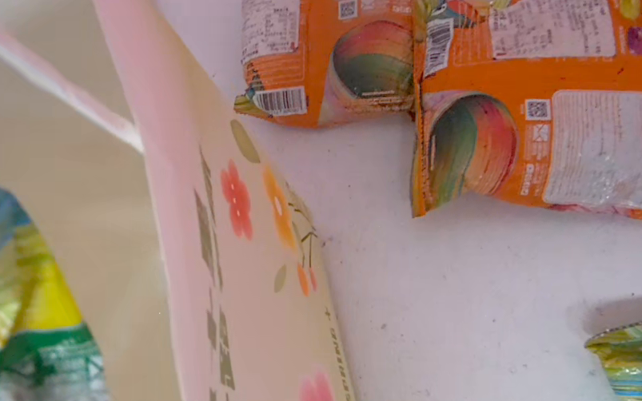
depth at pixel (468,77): 13.2 inches
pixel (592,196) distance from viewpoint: 12.7 inches
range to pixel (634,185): 12.6 inches
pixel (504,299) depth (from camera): 13.1 inches
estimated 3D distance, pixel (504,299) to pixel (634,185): 3.2 inches
